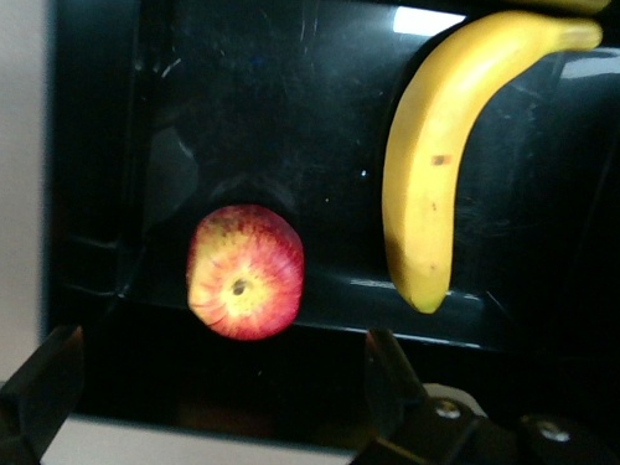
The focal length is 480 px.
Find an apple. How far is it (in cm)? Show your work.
Location: (246, 265)
Edges: (237, 339), (252, 205)
Apparent size = sqrt((252 - 237)^2 + (339 - 205)^2) = 135 px
Real size ≈ 7.4 cm
Depth = focal length * real size / apparent size = 480 * 7.4 / 135 = 26.3 cm
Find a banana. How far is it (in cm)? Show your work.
Location: (496, 46)
Edges: (387, 255), (534, 14)
Apparent size = sqrt((534 - 387)^2 + (255 - 14)^2) = 282 px
Real size ≈ 15.4 cm
Depth = focal length * real size / apparent size = 480 * 15.4 / 282 = 26.2 cm
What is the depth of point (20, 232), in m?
0.32
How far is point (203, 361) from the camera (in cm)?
28.5
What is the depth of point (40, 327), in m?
0.23
